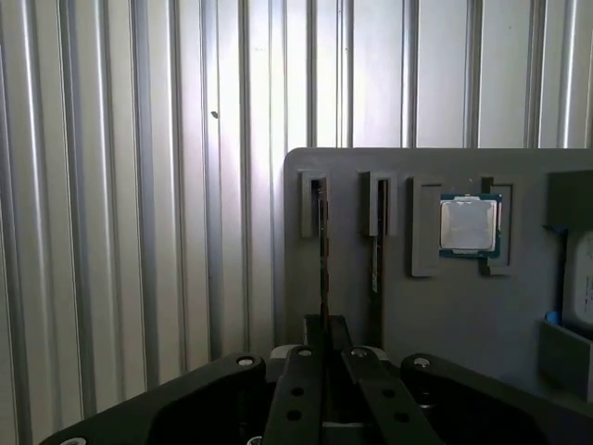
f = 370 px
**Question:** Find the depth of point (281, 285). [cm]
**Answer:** 22.2 cm

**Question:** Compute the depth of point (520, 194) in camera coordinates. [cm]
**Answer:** 21.0 cm

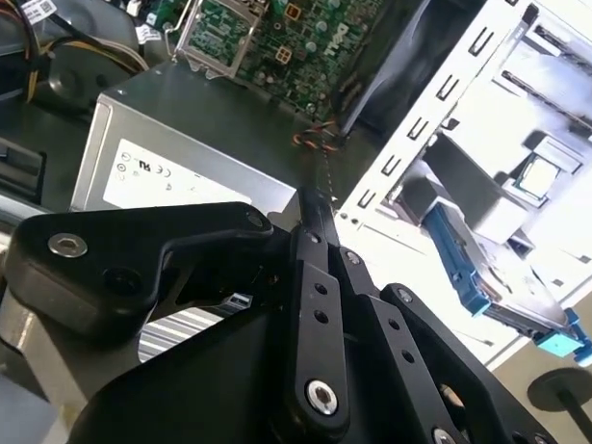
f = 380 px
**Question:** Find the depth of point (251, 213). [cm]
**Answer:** 11.3 cm

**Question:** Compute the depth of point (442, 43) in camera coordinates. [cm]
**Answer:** 17.8 cm

